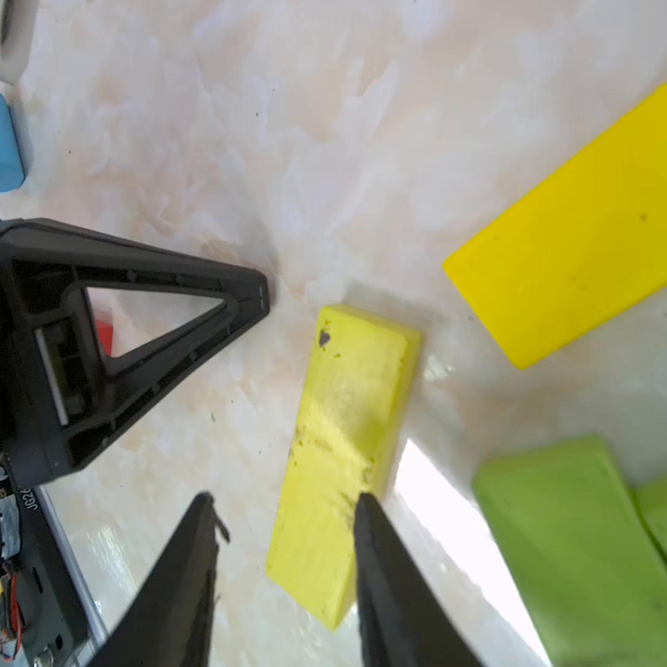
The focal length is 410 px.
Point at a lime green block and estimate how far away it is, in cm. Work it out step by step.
Location: (598, 590)
Edge pixels: (526, 604), (650, 540)
Span in the image = sqrt((650 - 526)^2 + (604 - 540)^2) = 140 px
Physical span: about 2.9 cm
Distance from the camera = focal length * physical span / span in the image = 410 * 2.9 / 140 = 8.5 cm
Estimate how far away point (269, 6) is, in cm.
15.0
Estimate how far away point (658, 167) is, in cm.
8.0
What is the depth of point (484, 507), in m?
0.10
